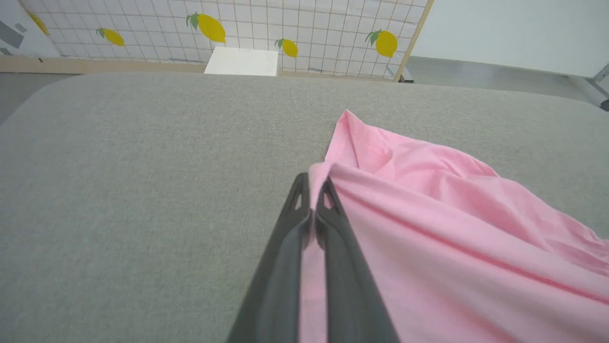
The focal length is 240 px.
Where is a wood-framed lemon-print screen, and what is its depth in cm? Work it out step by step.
Position in the image: (285, 29)
Edges: (52, 40), (411, 40)
Size in the image = 411 − 52 = 359 px
Real size ≈ 112.6 cm
Distance from the camera = focal length × real size ÷ size in the image = 240 × 112.6 ÷ 359 = 75.3 cm
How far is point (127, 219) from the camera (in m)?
0.211
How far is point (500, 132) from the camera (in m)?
0.333
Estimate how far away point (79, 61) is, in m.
0.753
